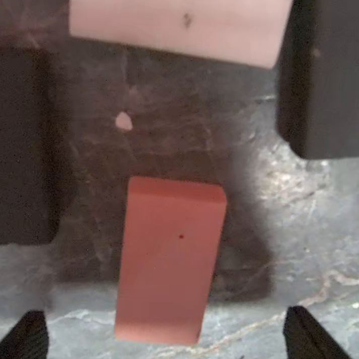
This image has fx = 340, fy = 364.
the salmon-red eraser near (169, 260) span across ... 1.0 inches
the salmon-red eraser near (169, 260) overall length ... 1.8 inches
the salmon-red eraser near (169, 260) z distance from camera ... 3.5 inches
